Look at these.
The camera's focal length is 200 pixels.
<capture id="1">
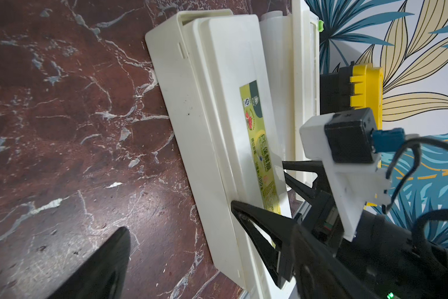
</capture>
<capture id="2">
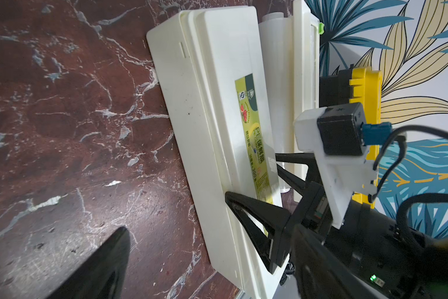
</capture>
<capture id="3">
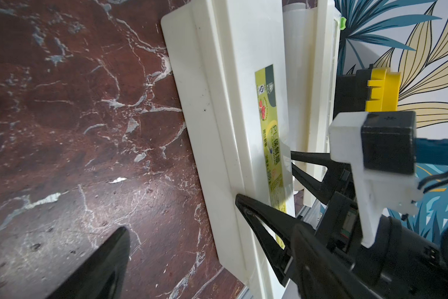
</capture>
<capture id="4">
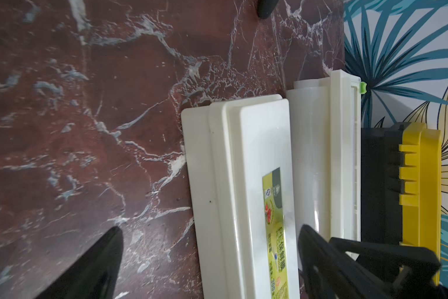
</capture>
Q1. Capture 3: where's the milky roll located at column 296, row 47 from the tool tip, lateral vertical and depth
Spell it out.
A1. one hundred forty-six millimetres to the right, then forty-three millimetres up, then two hundred eighty-seven millimetres forward

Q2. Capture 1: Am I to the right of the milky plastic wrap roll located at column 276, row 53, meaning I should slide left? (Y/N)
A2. N

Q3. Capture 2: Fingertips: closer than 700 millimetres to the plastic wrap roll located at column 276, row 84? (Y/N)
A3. Y

